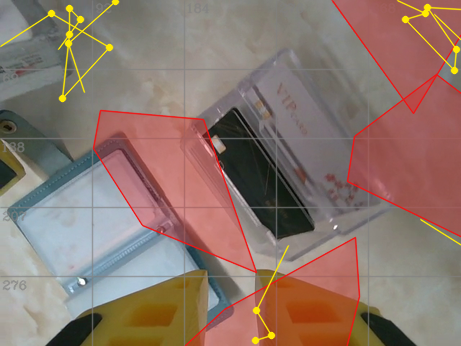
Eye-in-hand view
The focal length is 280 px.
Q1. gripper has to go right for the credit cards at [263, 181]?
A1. Yes

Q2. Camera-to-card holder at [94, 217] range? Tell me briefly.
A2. It's about 206mm away.

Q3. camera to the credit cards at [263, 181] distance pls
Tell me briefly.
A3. 172mm from the camera.

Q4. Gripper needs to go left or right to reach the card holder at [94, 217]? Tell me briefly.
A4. I'm going with left.

